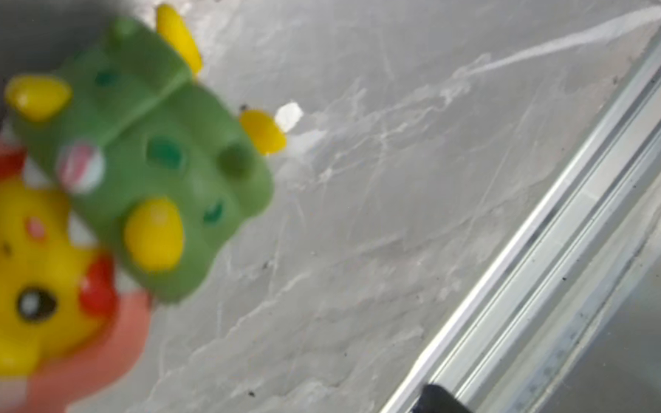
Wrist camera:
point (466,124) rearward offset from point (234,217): 0.099 meters
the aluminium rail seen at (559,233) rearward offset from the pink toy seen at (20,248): 0.192 meters
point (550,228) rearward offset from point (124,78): 0.180 meters
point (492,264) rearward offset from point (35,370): 0.160 meters
